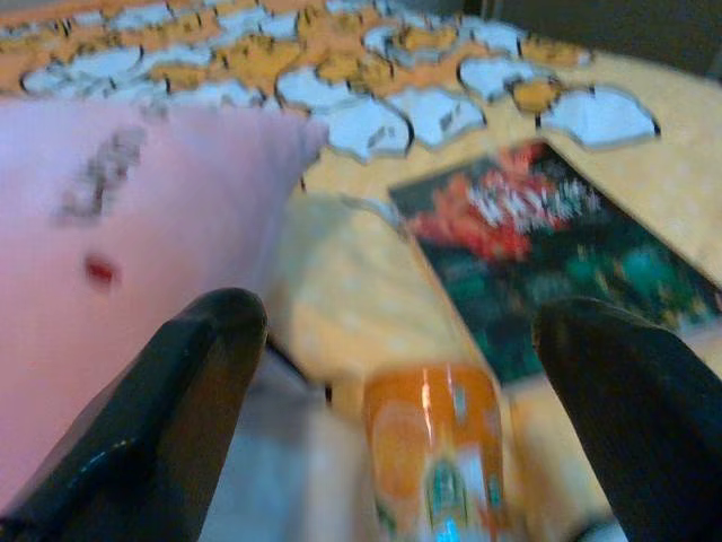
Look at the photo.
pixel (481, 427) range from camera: 0.165 metres
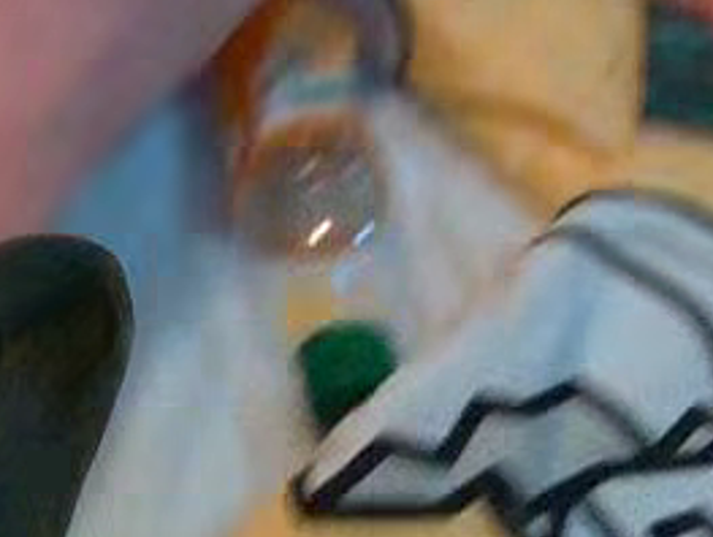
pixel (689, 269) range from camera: 0.335 metres
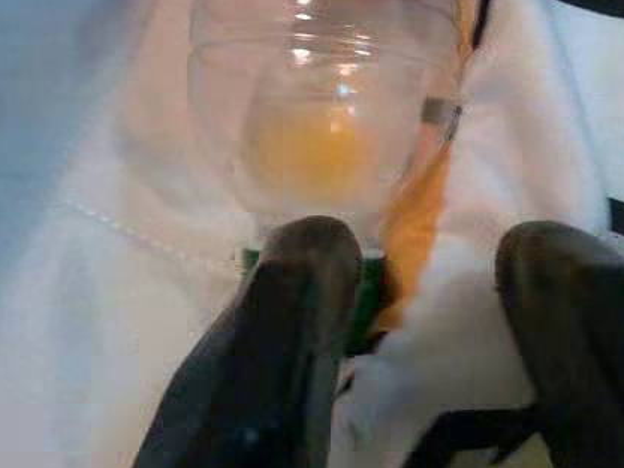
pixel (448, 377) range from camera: 0.101 metres
